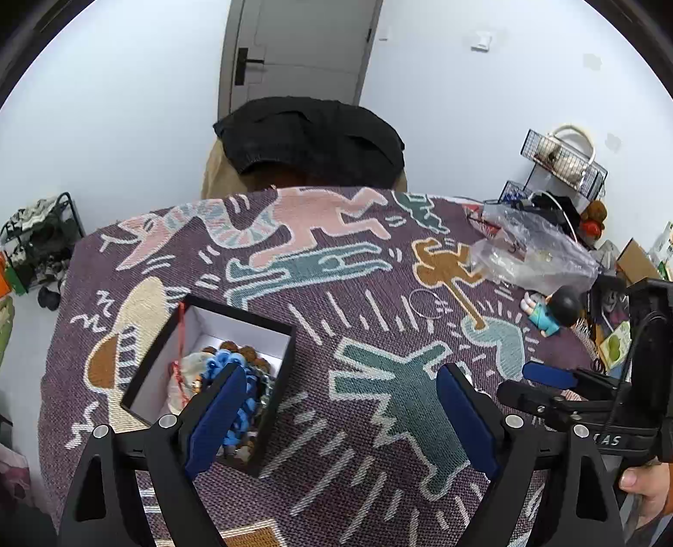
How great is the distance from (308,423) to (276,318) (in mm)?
116

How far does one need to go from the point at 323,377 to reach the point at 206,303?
124mm

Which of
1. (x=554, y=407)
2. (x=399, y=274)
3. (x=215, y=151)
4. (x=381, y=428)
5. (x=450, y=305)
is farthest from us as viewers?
(x=215, y=151)

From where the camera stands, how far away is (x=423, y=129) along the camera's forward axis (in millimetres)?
1108

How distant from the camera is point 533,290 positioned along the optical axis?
14.65 inches

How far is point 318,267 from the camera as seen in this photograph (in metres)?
0.34

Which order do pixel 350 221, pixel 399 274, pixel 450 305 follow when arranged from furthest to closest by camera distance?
pixel 350 221 → pixel 399 274 → pixel 450 305

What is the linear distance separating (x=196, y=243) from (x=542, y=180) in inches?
38.84

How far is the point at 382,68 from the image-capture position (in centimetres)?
121.2

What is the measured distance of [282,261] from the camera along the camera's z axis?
0.34 m

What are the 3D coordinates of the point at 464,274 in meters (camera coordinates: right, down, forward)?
(0.203, -0.001, 0.390)

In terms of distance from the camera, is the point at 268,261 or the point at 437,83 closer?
the point at 268,261

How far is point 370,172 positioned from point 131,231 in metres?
0.52

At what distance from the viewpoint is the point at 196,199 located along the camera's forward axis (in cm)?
149.5

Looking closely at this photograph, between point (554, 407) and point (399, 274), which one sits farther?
point (399, 274)

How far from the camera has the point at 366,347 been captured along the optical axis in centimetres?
26.5

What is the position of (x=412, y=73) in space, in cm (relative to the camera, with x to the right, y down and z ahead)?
(38.2, -103.6, 104.3)

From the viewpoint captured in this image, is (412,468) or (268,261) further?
(268,261)

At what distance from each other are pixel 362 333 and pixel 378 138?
527 millimetres

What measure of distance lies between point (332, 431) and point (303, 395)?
0.134 feet

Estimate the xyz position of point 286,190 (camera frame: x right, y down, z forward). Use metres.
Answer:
(-0.079, -0.133, 0.409)

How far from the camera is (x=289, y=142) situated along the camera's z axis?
0.53 meters

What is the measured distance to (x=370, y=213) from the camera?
46.2 cm
